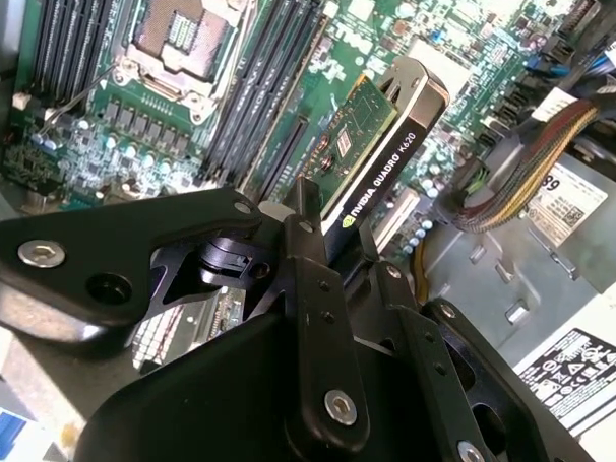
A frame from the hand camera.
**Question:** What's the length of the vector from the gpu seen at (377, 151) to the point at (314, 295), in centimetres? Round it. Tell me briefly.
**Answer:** ~6 cm

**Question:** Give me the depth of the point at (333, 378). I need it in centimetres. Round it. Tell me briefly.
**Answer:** About 7 cm from the camera.

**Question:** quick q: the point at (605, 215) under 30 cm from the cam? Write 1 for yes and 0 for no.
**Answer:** 1

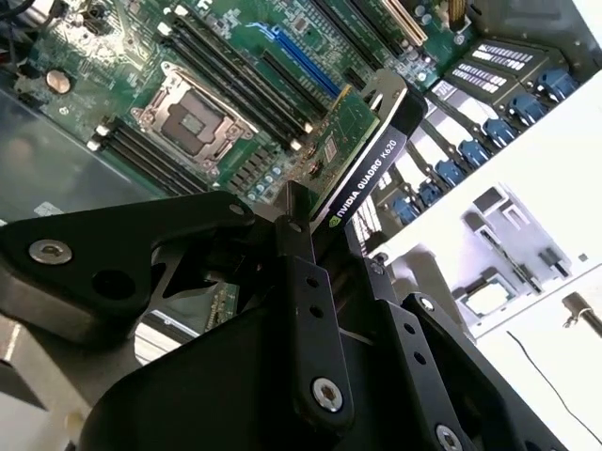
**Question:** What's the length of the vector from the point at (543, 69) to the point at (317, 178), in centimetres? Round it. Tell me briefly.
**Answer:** ~20 cm

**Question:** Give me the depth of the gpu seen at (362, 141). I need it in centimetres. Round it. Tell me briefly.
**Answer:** About 12 cm from the camera.

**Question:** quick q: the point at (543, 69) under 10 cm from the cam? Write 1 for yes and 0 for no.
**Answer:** 0

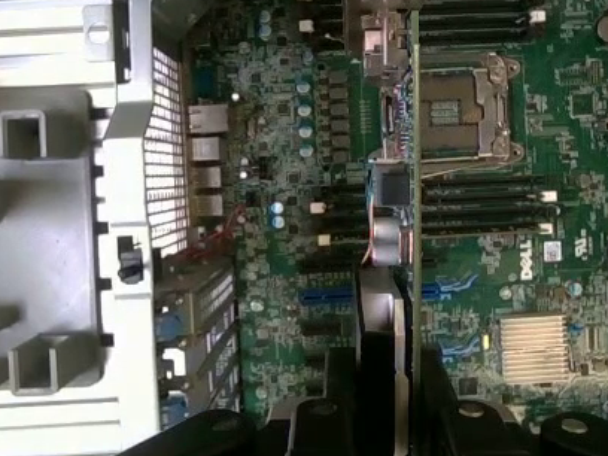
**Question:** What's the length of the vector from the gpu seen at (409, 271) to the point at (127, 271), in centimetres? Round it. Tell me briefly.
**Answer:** ~13 cm

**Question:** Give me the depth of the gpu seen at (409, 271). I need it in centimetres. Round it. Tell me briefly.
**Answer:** About 16 cm from the camera.

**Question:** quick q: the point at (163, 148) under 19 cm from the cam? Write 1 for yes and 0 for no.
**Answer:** 0

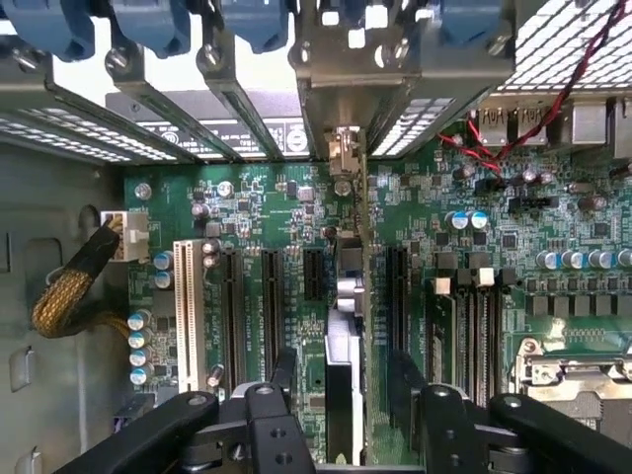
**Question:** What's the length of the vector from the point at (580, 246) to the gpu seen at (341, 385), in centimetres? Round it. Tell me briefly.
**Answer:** ~15 cm

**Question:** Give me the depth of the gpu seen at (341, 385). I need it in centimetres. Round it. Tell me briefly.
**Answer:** About 13 cm from the camera.

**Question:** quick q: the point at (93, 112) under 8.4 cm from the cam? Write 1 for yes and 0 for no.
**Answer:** 0

